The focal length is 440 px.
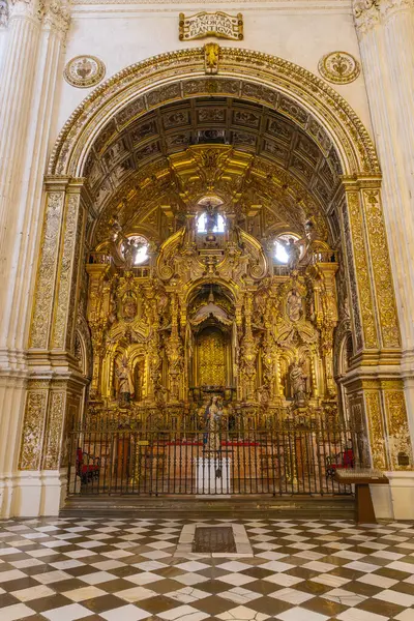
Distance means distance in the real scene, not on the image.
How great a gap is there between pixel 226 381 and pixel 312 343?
343cm

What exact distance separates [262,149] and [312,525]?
1193cm

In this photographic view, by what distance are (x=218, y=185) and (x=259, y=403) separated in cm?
821

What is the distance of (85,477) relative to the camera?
966 cm

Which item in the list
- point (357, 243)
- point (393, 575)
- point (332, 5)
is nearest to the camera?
point (393, 575)

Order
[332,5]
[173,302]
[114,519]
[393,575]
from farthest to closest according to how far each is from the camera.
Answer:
[173,302] → [332,5] → [114,519] → [393,575]

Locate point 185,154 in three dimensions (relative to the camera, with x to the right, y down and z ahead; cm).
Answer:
(-76, -558, 1570)

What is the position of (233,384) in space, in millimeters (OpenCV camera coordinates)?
(930, 2607, 15453)

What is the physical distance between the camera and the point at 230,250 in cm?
1599

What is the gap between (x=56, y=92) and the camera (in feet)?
34.9

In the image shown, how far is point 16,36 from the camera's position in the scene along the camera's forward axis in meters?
10.2

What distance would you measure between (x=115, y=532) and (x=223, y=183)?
13149 millimetres

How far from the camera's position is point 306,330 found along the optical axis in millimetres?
14930

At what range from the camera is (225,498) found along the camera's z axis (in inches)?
317

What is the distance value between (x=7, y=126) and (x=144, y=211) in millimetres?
7298

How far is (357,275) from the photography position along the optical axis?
934cm

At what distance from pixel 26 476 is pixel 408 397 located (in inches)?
283

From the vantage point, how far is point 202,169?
52.8ft

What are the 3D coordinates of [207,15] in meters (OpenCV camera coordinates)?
(0.01, -7.65, 11.36)

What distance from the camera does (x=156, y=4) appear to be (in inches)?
458

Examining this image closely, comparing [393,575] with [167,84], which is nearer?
[393,575]

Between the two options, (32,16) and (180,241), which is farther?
(180,241)

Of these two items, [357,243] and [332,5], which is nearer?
[357,243]
